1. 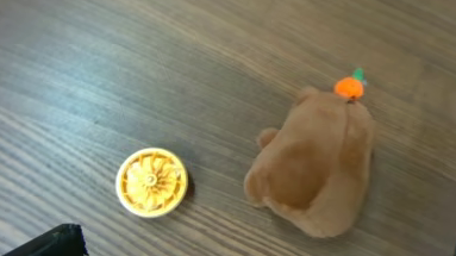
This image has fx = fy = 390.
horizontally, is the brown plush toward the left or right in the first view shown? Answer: Right
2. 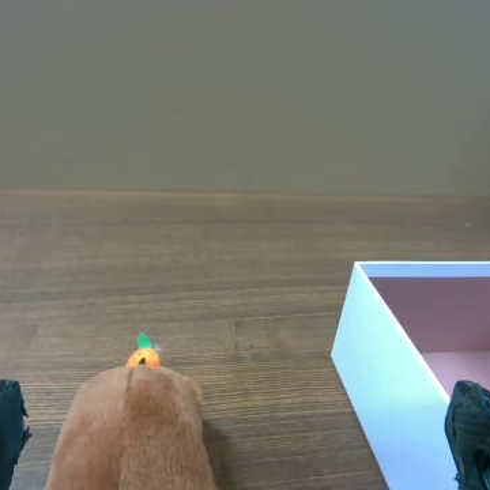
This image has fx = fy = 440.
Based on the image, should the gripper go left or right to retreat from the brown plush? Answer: Right
